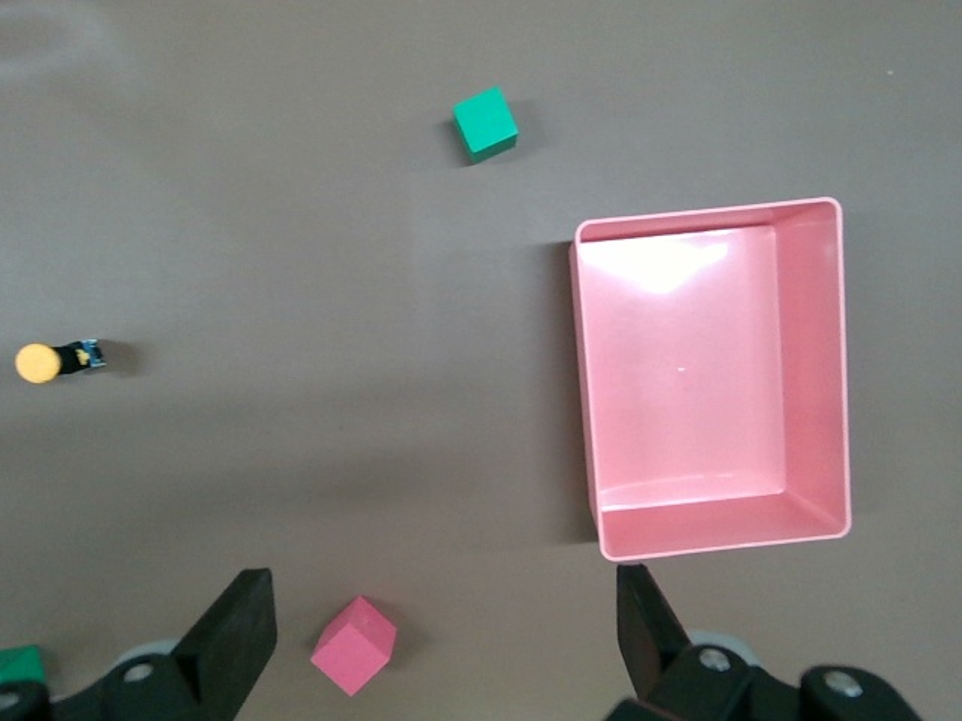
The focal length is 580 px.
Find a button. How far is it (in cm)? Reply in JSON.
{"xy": [53, 361], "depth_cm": 51.4}
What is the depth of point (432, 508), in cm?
65.0
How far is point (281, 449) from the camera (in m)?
0.640
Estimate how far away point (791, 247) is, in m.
0.602
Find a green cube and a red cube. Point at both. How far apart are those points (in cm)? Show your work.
Green cube: at (484, 122), depth ≈ 55.0 cm
Red cube: at (355, 645), depth ≈ 58.4 cm
Difference across the image ≈ 53.0 cm
Depth difference = 58.4 − 55.0 = 3.4 cm
Total distance = √(difference across the image² + depth difference²) = √(53.0² + 3.4²) = 53.1 cm
